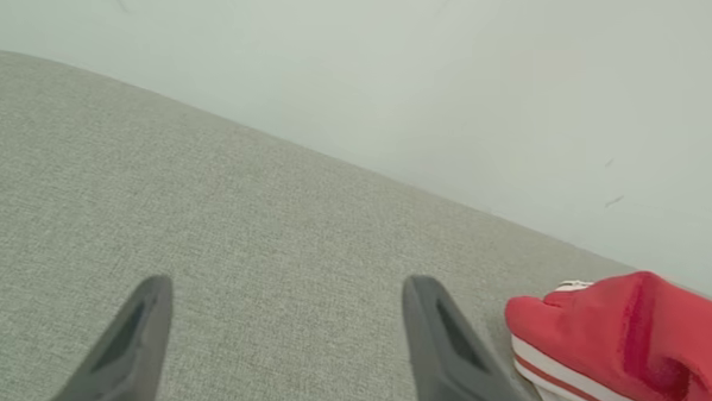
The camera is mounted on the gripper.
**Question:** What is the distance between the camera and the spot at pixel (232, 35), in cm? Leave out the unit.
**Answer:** 56.2

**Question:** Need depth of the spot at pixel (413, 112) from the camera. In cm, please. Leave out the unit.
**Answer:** 59.9

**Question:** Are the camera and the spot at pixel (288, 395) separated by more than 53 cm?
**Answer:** No.

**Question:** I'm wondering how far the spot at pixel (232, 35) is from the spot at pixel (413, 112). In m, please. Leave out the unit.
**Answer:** 0.194

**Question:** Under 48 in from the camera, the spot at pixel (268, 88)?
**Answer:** Yes.

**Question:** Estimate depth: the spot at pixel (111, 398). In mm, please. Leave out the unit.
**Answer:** 73

